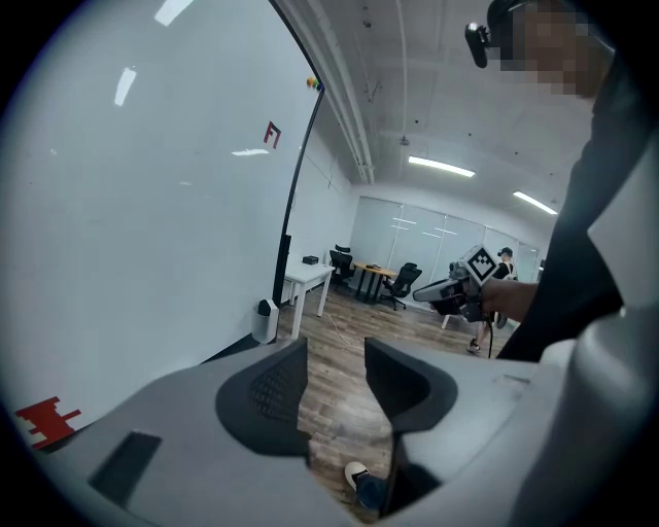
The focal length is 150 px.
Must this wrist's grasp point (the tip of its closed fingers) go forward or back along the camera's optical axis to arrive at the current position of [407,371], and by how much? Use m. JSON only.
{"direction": "back", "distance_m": 0.046}

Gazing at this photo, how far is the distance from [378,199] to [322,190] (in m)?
1.934

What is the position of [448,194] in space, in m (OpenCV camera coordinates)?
(3.011, -1.771, 3.228)

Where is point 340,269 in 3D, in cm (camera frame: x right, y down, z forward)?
(22.2, 14.8, 364.4)

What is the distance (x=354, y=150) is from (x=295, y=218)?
1785 millimetres

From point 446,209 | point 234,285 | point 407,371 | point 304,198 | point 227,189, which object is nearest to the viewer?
point 407,371

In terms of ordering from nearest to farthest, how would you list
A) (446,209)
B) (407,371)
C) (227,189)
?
(407,371), (227,189), (446,209)

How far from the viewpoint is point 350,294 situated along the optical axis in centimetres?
357.5

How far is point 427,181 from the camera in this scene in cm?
338.6

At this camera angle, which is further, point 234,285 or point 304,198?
point 304,198

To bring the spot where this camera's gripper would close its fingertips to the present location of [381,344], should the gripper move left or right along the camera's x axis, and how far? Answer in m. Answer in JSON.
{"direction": "right", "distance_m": 0.028}

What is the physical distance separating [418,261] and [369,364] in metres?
4.144

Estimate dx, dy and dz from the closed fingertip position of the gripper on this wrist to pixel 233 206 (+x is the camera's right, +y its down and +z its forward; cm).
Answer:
(-21.5, -17.4, 17.7)

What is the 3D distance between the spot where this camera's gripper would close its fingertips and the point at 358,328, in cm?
234.6

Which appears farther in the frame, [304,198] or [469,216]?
[469,216]

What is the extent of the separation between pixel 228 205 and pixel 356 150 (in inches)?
117.10

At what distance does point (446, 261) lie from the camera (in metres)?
3.357

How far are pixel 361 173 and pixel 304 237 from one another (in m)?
2.279

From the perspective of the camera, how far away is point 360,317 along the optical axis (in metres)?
2.589

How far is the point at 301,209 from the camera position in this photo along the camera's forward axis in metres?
2.138

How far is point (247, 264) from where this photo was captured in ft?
1.215

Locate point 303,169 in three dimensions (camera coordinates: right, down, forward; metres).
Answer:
(-0.375, -1.274, 1.903)

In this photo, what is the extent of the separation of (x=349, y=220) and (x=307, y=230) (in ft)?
6.503

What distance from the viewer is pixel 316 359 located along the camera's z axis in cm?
143.2

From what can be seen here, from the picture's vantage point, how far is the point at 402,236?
3735mm

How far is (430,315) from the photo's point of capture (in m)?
3.305

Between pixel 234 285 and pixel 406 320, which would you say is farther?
pixel 406 320
